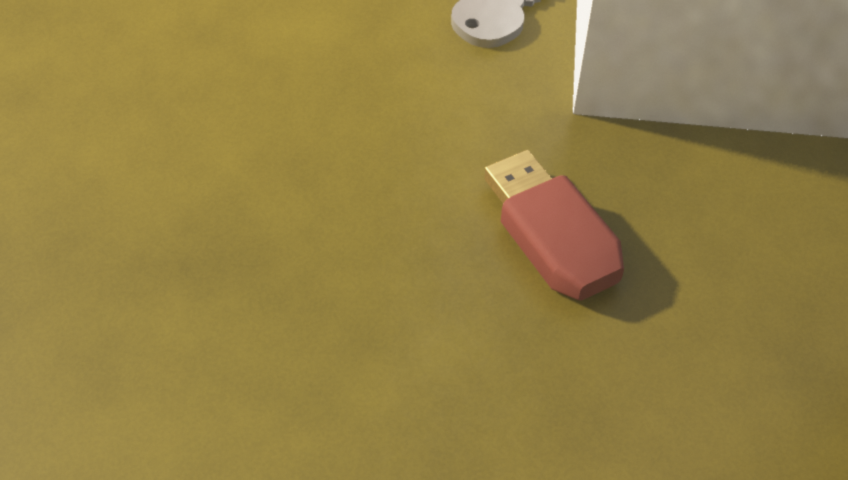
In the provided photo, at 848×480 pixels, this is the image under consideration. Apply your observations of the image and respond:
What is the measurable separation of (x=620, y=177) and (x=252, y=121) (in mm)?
92

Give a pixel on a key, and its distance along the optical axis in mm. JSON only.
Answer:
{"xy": [489, 21], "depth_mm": 290}

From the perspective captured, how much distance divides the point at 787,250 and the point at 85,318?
0.16 meters

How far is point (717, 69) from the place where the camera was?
25.6 centimetres

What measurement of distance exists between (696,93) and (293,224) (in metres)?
0.10

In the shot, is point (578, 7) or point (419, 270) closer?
point (419, 270)

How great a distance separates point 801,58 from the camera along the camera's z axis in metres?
0.25

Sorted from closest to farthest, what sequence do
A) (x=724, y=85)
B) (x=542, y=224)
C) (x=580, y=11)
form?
(x=542, y=224)
(x=724, y=85)
(x=580, y=11)

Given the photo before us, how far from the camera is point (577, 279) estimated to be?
232mm

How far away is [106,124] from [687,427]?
157 millimetres

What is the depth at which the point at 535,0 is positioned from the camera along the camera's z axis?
298mm

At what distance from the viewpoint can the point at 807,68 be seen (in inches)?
9.95

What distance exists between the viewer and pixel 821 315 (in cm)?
23.7

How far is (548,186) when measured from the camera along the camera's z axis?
24.6 centimetres

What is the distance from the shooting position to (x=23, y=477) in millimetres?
211

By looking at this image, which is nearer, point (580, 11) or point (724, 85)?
point (724, 85)

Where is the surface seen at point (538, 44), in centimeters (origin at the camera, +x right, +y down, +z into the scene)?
(3.1, -5.2, 28.9)

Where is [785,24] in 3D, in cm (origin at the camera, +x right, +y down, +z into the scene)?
(8.2, -4.9, 24.3)
